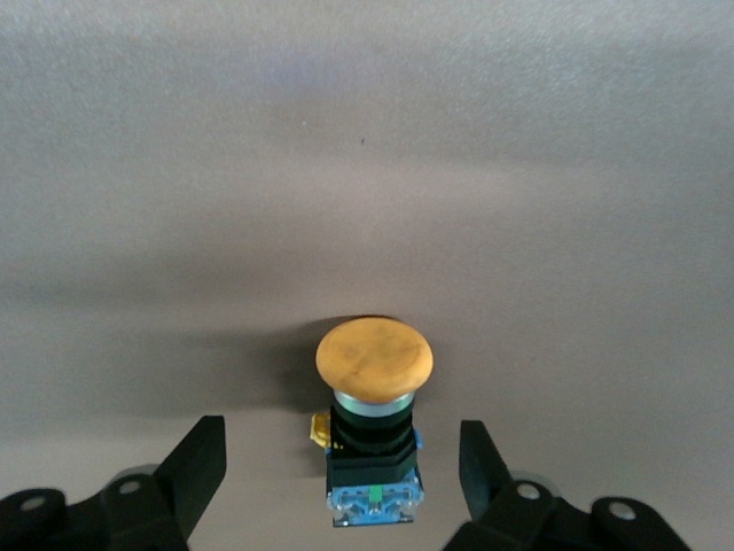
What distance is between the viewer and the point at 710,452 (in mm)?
212

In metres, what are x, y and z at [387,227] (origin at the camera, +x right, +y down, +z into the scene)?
(0.005, -0.017, 0.148)

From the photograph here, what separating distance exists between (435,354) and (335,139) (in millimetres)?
88

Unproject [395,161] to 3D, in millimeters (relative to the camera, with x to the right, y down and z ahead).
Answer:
(8, -37, 139)

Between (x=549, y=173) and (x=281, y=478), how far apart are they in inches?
6.43

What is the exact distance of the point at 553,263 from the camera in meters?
0.16

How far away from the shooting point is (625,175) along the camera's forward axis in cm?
14.8

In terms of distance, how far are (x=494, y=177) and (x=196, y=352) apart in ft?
0.40

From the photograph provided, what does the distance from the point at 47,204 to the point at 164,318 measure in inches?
1.95

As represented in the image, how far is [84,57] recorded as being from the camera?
119mm

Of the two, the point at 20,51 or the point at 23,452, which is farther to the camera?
the point at 23,452

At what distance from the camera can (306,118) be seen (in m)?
0.13

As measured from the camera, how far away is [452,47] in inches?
4.98

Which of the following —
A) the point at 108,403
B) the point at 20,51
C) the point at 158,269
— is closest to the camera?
the point at 20,51

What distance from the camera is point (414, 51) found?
126 millimetres

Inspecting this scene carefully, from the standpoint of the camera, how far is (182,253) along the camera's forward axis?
0.478 feet

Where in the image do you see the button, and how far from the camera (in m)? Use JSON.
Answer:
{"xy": [374, 442], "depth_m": 0.152}
